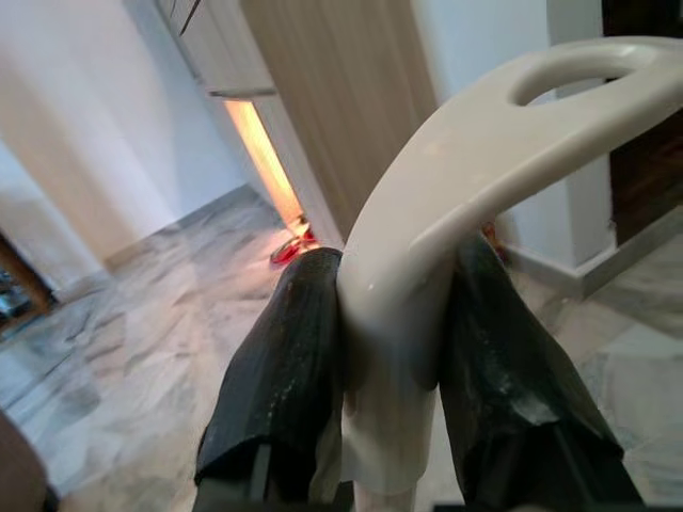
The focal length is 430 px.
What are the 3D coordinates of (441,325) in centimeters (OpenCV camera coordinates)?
(1.6, 1.3, 7.0)

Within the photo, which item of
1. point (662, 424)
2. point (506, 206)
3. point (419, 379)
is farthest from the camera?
point (662, 424)

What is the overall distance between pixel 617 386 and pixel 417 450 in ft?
3.476

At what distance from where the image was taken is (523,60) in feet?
0.233

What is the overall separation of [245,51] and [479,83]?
1242mm

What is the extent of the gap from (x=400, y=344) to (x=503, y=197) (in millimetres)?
28

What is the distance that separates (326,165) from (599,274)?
78.4 centimetres

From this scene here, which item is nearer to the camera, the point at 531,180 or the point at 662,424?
the point at 531,180

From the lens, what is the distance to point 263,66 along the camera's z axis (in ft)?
3.582

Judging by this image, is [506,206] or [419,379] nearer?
[506,206]

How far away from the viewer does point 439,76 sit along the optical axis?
1201 millimetres

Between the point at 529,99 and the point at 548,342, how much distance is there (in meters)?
0.038

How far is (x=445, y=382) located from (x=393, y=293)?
18mm

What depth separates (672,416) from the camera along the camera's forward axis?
0.879m

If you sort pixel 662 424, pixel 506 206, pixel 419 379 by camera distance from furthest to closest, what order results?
pixel 662 424 > pixel 419 379 > pixel 506 206

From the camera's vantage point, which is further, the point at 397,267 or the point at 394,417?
the point at 394,417

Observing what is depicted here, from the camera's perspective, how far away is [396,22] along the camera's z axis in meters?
1.126

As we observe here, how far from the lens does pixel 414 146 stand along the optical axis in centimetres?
7.3

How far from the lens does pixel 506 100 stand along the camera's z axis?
6.6 cm

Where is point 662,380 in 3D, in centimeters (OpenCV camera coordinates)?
(68.9, 28.4, 92.0)

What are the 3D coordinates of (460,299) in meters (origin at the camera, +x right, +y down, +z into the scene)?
(0.018, 0.008, 0.066)

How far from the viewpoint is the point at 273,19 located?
3.361 ft

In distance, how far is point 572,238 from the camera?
3.491 feet
